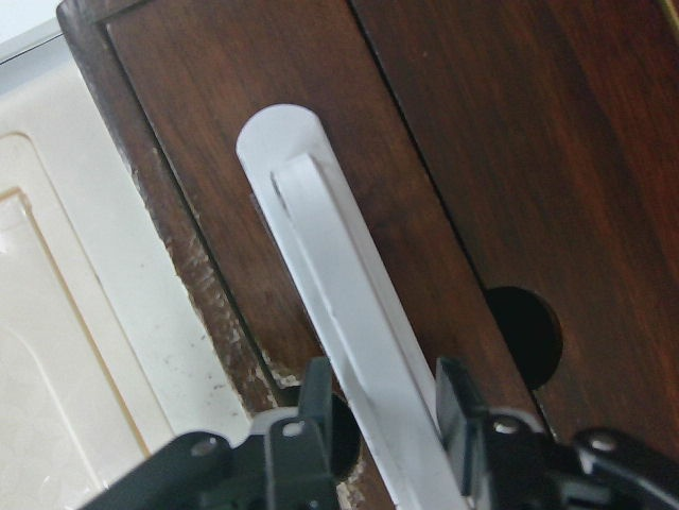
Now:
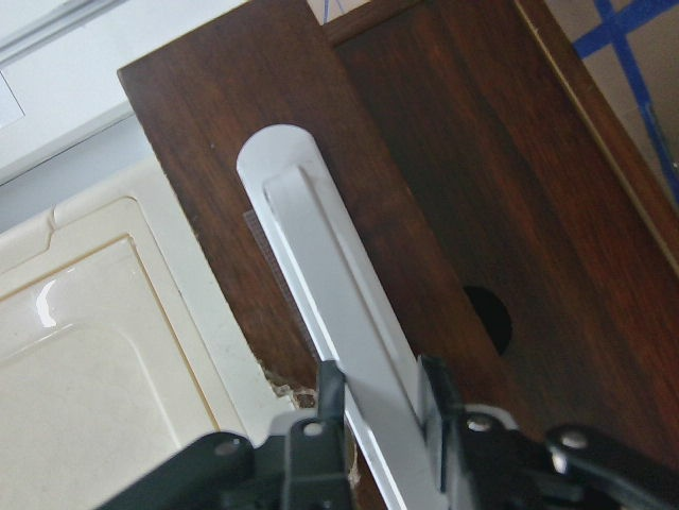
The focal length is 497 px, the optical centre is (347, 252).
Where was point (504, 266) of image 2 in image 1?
[560, 260]
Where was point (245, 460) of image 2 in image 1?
on the gripper
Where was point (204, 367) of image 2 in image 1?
[134, 383]
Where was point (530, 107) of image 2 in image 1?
[614, 33]
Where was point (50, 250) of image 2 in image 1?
out of view
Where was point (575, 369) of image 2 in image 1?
[643, 402]
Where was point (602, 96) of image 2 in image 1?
out of view
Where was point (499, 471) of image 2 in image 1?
on the gripper
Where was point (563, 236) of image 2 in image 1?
[644, 221]
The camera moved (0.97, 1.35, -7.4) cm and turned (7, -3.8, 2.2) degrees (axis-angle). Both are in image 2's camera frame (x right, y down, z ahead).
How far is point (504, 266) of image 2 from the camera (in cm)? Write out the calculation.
Same point in image 1: (560, 260)
Lens distortion: small
Without the rotation = (560, 260) rotated by (-7, 3.8, -2.2) degrees = (604, 313)
Parallax in x = 604 − 504 = 100 px
Pixels from centre = 604 − 347 = 257 px
Depth = (focal length × move right − pixels from centre × move ahead) ÷ parallax = (497 × 0.97 − 257 × (-7.4)) ÷ 100 = (482.09 − (-1901.8)) ÷ 100 = 2383.89 ÷ 100 = 23.8 cm
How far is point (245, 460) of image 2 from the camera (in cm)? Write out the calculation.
Same point in image 1: it moves with the camera, so can't triangulate
Depth ≈ 10.0 cm
